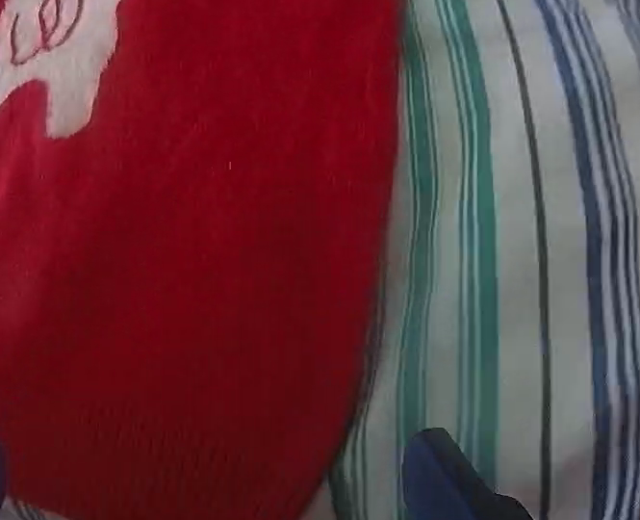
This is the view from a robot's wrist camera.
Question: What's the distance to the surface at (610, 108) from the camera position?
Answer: Around 16.5 cm

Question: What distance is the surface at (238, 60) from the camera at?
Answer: Around 21.7 cm

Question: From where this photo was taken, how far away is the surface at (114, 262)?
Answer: Around 20.5 cm

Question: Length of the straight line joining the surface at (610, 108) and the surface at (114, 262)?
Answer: Around 17.6 cm

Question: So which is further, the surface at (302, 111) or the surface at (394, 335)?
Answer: The surface at (302, 111)

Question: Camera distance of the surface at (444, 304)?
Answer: Around 16.4 cm

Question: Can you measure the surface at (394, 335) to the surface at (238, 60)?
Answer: Around 12.0 cm

